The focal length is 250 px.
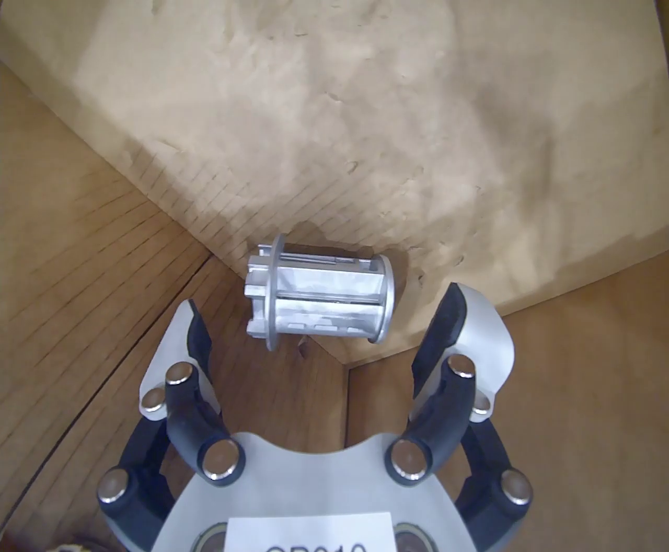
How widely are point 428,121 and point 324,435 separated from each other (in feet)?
0.593

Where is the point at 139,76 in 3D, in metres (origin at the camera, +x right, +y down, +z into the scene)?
(-0.078, -0.081, 0.097)

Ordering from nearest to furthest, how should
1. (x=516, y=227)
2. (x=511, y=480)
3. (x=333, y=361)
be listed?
(x=511, y=480) → (x=516, y=227) → (x=333, y=361)

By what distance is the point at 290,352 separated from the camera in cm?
16.9

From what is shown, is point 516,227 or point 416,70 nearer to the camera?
point 416,70

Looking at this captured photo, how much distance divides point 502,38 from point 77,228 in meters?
0.180

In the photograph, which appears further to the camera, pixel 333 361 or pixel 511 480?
pixel 333 361

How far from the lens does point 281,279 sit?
11.5 centimetres

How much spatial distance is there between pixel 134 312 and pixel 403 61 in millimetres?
146

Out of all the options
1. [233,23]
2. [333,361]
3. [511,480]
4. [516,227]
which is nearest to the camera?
[511,480]

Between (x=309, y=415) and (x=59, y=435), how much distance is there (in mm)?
119

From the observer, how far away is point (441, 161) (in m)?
0.108

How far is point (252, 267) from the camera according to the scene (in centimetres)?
11.6

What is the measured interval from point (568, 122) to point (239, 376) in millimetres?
189

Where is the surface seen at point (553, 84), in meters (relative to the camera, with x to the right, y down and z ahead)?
(0.085, -0.072, 0.086)

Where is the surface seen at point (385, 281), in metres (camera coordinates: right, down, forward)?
(0.026, 0.004, 0.116)

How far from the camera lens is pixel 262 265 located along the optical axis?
0.379 feet

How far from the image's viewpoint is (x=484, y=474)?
6.4 cm

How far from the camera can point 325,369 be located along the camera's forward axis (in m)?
0.189

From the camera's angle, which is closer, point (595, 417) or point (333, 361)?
point (595, 417)

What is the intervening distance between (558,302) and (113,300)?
0.230 m

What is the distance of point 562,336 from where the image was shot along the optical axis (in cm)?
13.0

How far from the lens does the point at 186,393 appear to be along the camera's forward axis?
0.241ft
